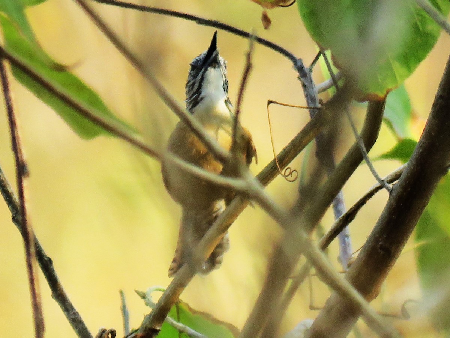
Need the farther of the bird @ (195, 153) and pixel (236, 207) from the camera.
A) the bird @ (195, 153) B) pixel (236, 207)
A
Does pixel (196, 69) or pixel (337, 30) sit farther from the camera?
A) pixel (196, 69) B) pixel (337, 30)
A
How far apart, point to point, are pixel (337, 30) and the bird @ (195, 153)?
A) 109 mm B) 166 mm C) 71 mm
B
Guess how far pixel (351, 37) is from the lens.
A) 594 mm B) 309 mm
B
